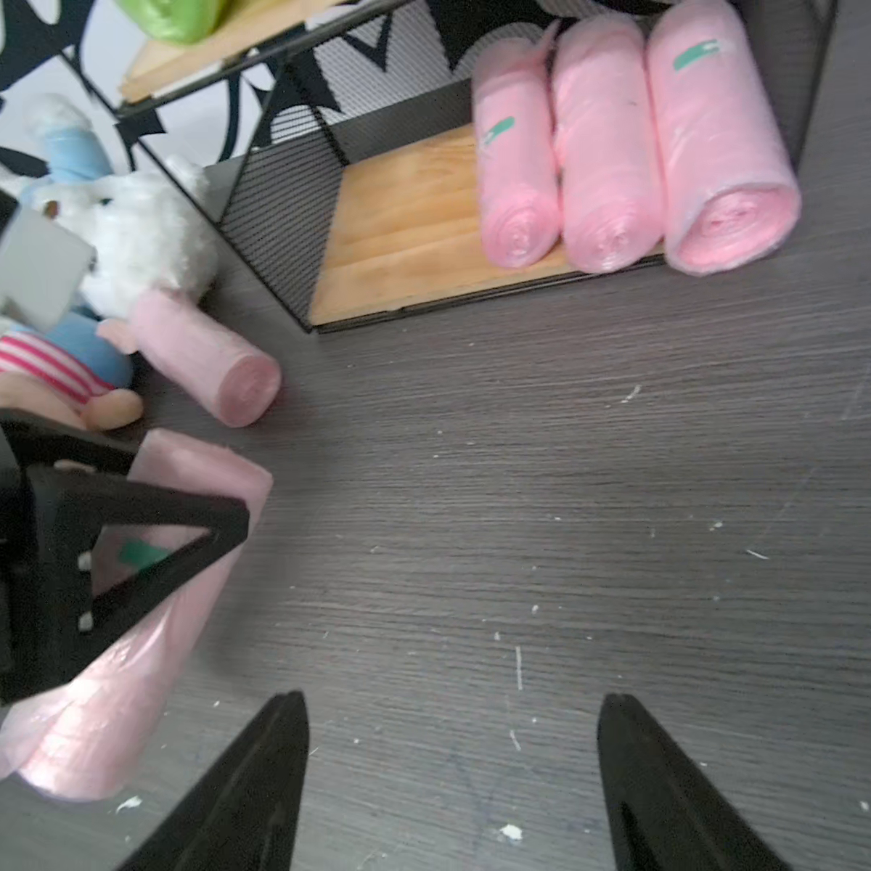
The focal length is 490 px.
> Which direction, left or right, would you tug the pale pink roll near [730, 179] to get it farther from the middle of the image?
right
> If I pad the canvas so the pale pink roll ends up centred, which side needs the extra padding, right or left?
right
